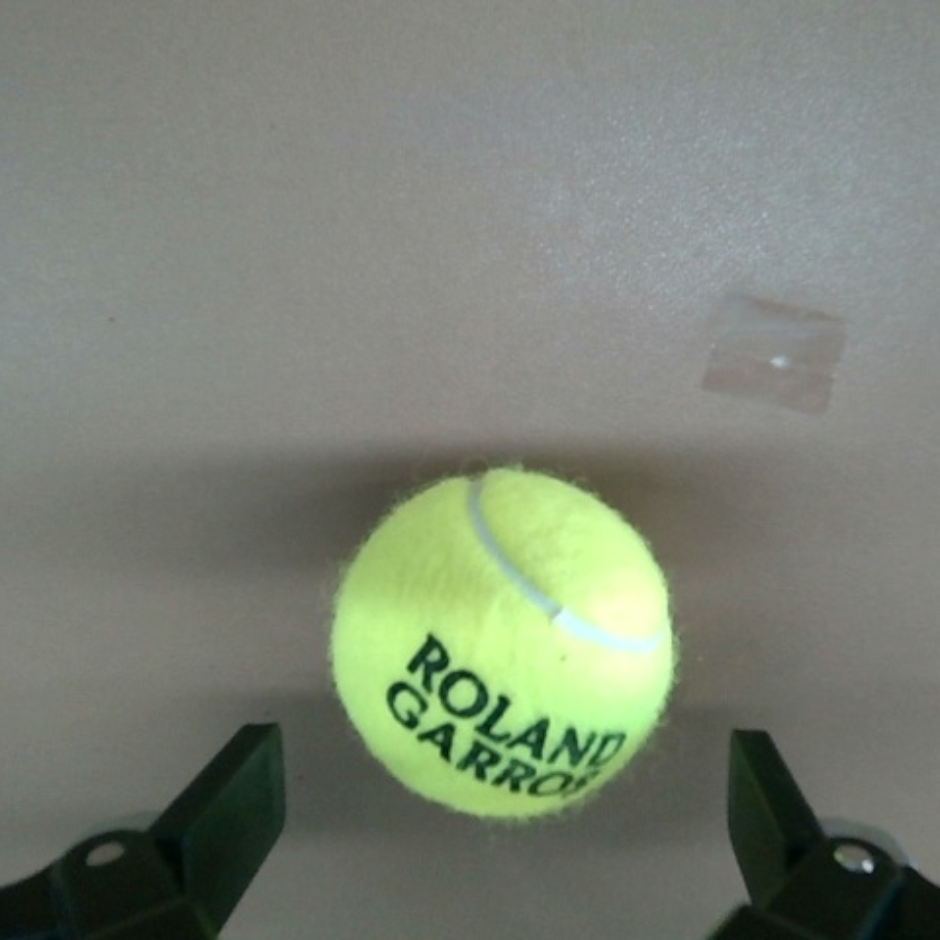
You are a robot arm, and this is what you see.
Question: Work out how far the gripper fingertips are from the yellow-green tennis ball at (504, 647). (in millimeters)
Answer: 49 millimeters

